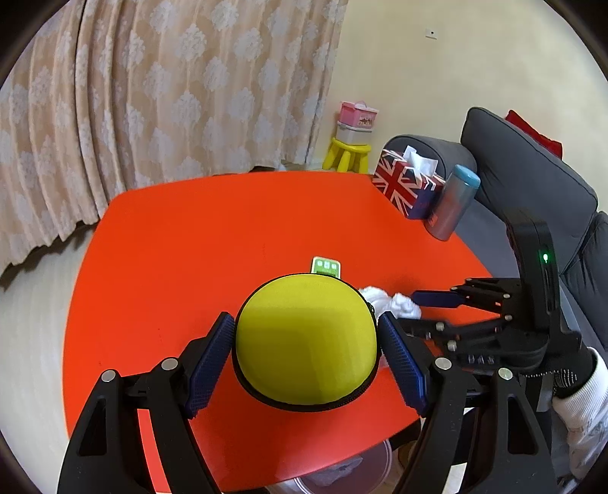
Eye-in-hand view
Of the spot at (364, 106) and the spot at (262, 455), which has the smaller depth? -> the spot at (262, 455)
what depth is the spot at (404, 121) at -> about 1.27 metres
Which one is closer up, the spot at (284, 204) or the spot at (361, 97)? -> the spot at (284, 204)
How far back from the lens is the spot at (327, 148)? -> about 1.55 metres
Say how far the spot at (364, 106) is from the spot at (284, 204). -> about 1.32 metres
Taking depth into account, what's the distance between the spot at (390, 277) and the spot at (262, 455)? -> about 0.29 metres
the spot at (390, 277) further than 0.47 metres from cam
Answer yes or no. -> no
